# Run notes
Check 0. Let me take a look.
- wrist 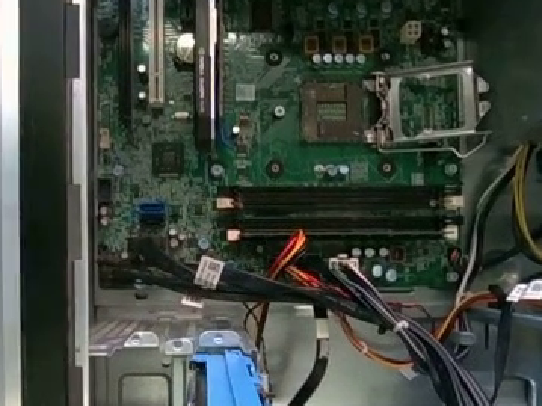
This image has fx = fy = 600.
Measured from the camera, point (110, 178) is 393mm away.
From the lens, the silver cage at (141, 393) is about 396mm away.
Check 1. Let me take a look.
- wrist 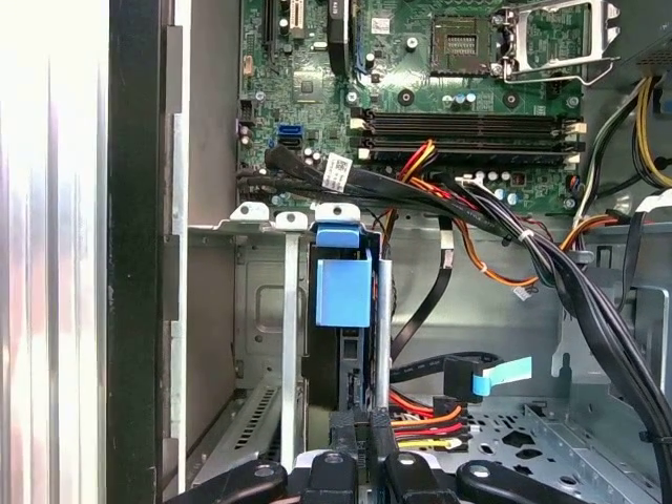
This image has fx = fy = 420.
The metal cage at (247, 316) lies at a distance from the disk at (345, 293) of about 174mm.
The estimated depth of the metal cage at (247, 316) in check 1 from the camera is 317mm.
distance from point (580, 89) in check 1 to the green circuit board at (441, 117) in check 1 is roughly 101mm
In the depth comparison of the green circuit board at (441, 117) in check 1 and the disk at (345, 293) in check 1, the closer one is the disk.
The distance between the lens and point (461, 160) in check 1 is 287mm.
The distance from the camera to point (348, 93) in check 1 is 299mm.
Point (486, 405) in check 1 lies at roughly 315mm from the camera.
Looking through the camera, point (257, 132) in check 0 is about 410mm away.
